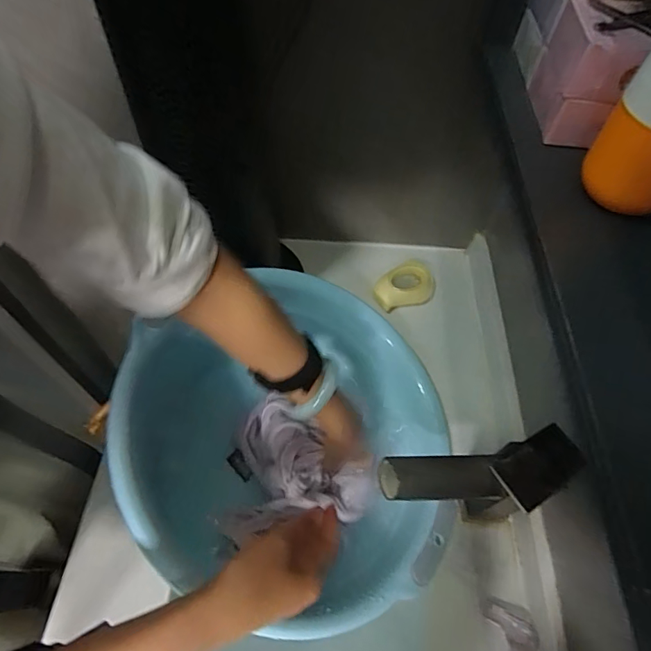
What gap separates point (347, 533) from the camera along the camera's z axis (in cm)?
51.6

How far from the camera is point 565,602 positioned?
424mm

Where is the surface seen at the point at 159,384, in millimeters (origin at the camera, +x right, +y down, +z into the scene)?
(-197, 69, 517)

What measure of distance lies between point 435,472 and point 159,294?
0.966 ft

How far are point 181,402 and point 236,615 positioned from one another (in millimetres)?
290

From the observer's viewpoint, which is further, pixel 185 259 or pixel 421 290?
pixel 421 290

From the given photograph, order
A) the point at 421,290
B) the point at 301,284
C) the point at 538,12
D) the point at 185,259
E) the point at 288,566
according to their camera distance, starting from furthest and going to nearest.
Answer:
the point at 421,290, the point at 301,284, the point at 538,12, the point at 288,566, the point at 185,259

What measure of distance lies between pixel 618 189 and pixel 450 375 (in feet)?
1.215

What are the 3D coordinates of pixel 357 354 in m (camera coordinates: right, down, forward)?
(0.044, 0.040, 0.596)

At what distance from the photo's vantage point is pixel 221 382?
549 mm

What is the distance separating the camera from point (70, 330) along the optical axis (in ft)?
3.394

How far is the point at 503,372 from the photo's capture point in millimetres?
564

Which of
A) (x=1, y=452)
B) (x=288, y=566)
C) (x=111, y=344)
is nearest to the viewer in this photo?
(x=288, y=566)

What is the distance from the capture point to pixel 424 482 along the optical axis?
41.0cm

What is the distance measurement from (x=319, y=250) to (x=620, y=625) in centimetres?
59.7

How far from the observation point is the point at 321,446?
53.5cm

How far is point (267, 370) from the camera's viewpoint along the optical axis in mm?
379

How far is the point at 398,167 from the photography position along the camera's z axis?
581mm

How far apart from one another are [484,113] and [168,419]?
19.63 inches

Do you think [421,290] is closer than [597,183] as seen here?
No

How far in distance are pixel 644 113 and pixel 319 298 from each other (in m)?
0.389

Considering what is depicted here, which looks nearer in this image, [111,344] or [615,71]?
[615,71]

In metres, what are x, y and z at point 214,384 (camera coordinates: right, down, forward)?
(-0.139, 0.073, 0.546)
